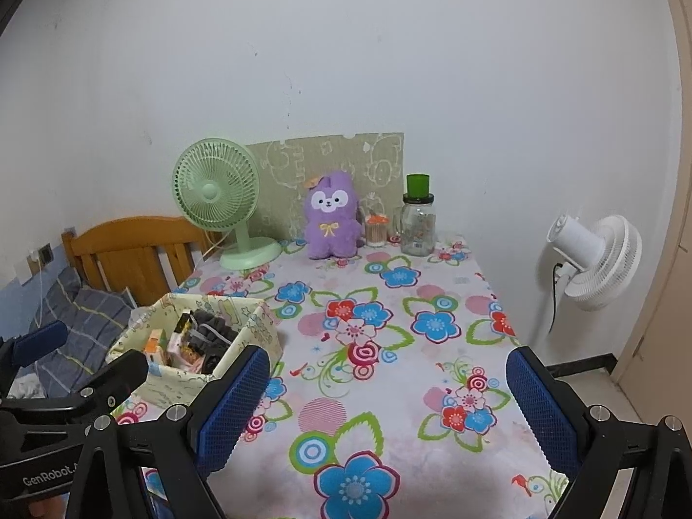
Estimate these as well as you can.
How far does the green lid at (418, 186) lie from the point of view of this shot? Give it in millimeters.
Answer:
647 mm
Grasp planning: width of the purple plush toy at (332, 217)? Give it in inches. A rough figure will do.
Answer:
5 in
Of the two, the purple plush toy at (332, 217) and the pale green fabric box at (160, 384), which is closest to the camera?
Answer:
The pale green fabric box
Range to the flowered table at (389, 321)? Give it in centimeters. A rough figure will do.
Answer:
49 cm
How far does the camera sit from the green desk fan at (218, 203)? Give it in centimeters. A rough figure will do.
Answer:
56 cm
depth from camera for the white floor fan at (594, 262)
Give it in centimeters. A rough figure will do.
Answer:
67 cm
